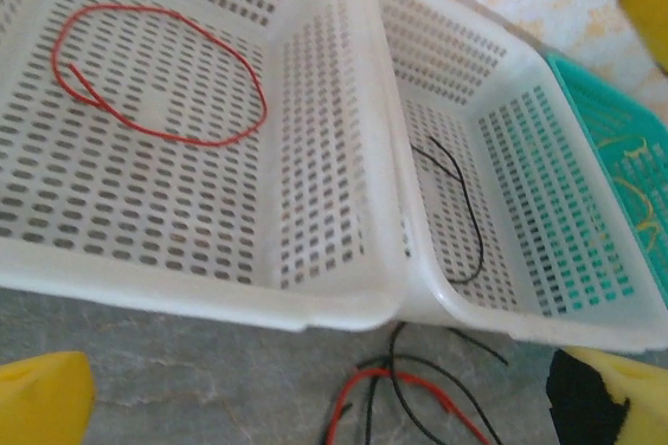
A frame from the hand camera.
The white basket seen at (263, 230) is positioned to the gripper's left.
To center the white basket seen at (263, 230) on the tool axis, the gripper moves 0.040 m to the left and 0.094 m down.
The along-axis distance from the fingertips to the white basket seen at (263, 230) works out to 0.226 m.
